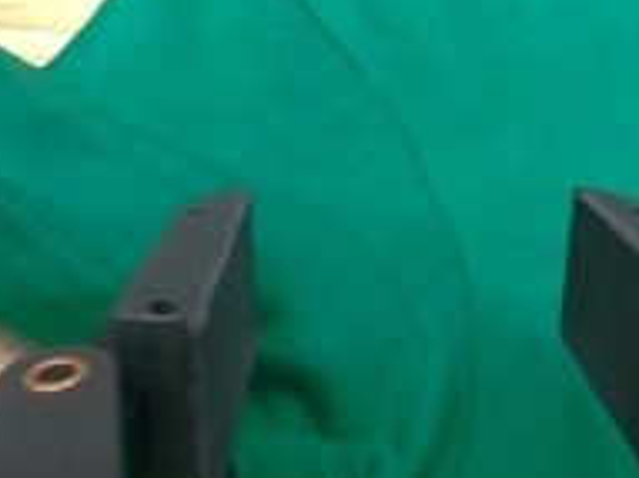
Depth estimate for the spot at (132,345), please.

I'd say 7.2 centimetres.

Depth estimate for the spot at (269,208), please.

I'd say 12.8 centimetres.

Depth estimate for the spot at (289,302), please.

I'd say 11.4 centimetres.

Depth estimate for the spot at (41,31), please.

I'd say 15.8 centimetres.

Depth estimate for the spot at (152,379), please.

I'd say 7.2 centimetres.

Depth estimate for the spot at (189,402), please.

I'd say 7.2 centimetres.

